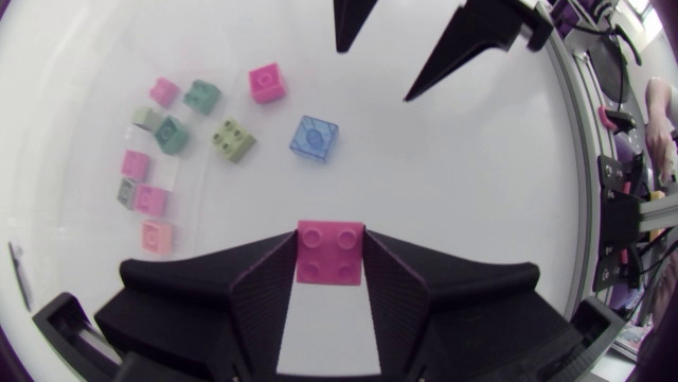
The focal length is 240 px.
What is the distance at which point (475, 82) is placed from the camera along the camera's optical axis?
0.707ft

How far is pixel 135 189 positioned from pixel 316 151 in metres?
0.210

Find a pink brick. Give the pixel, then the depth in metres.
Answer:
[329, 253], 0.102 metres

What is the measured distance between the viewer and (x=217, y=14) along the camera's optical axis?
0.923 ft

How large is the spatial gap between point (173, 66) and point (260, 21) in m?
0.140

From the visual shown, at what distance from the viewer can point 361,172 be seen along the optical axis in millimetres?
208

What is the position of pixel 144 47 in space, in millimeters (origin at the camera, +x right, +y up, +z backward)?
(-233, 159, -205)

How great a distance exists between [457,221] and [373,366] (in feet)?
0.512

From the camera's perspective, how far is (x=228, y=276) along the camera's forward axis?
49 mm

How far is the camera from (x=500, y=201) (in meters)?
0.188

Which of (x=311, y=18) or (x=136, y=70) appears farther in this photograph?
(x=136, y=70)

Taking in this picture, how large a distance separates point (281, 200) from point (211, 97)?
5.27 inches

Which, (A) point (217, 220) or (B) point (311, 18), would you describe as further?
(B) point (311, 18)

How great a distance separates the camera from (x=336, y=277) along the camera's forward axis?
0.330 ft

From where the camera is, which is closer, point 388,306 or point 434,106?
point 388,306

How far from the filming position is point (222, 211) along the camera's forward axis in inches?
8.38

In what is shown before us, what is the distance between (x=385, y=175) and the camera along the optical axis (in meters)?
0.205

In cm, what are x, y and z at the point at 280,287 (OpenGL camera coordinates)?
(-1.7, -4.0, -7.7)
